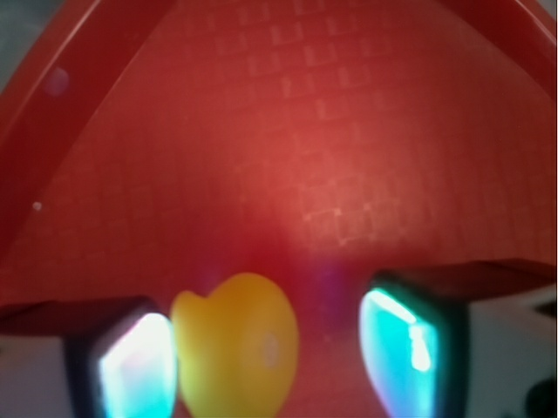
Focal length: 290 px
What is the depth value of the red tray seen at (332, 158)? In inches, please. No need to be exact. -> Looks like 4 in.
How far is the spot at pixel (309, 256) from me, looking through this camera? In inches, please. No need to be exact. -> The spot at pixel (309, 256) sits about 4 in away.
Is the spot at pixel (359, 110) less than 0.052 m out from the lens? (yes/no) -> No
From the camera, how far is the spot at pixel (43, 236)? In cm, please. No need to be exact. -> Depth: 10 cm.
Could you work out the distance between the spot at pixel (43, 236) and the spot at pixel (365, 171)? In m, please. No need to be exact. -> Just about 0.12 m.
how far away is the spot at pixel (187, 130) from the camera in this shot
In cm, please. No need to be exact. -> Maybe 10 cm.
